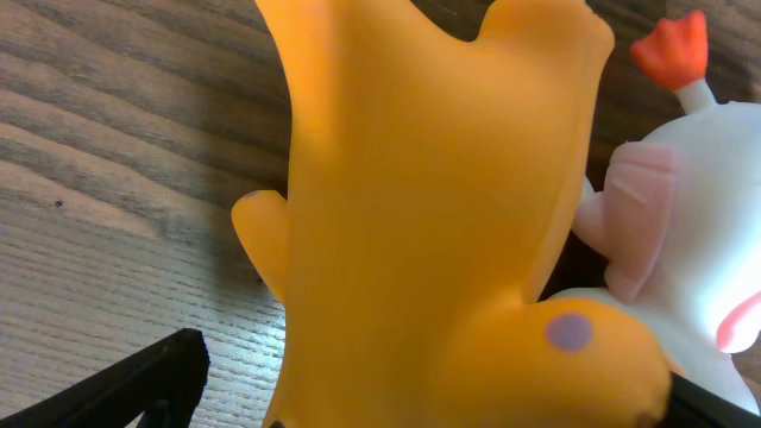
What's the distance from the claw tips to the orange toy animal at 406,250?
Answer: 3.4 centimeters.
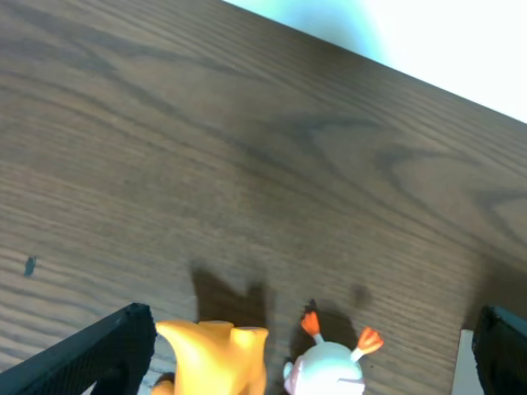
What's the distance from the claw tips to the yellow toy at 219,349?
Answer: 15.5 centimeters.
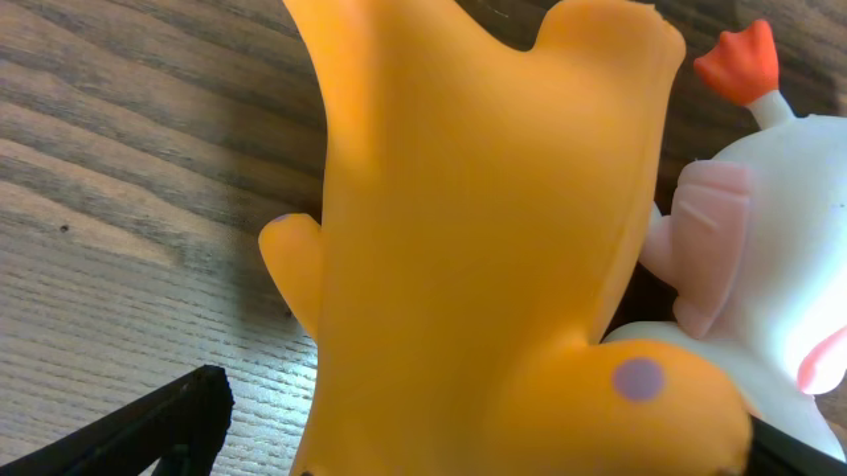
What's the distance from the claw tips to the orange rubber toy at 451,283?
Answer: 3.4 centimeters.
